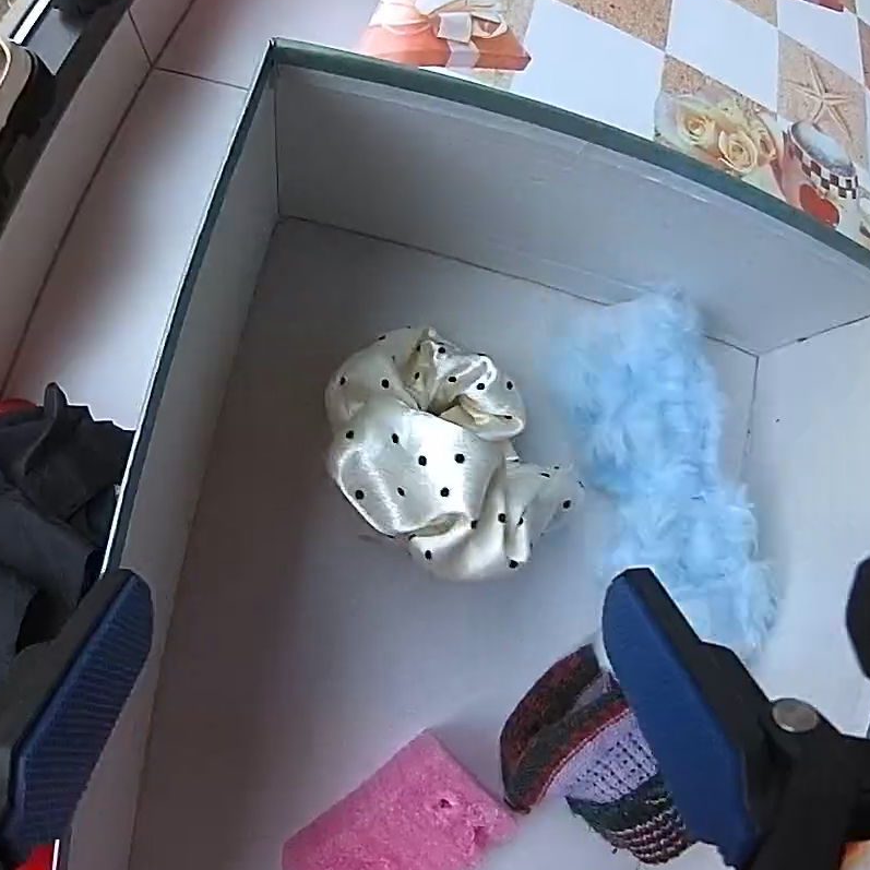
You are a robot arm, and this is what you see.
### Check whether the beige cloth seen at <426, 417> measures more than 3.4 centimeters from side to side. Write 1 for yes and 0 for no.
1

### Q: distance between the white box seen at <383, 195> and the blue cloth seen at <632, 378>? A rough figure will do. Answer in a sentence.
The white box seen at <383, 195> and the blue cloth seen at <632, 378> sit about 9 centimeters from each other.

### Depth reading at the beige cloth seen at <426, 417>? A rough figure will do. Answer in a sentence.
From the look of it, the beige cloth seen at <426, 417> is 17 centimeters from the camera.

